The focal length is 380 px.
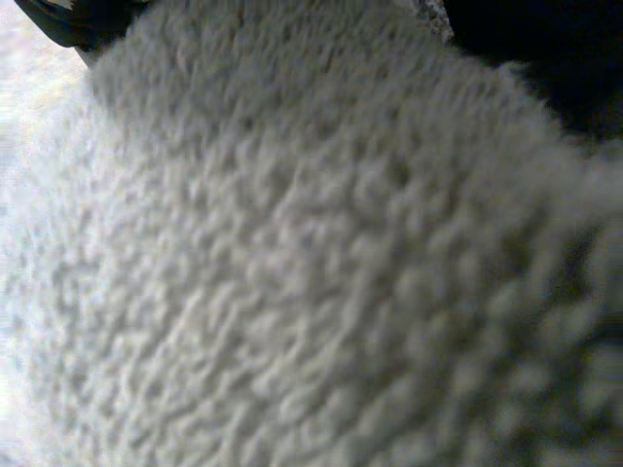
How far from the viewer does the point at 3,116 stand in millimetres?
397

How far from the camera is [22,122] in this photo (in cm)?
40.3

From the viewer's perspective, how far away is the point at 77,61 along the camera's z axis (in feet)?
1.323

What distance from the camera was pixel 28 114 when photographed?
1.320ft
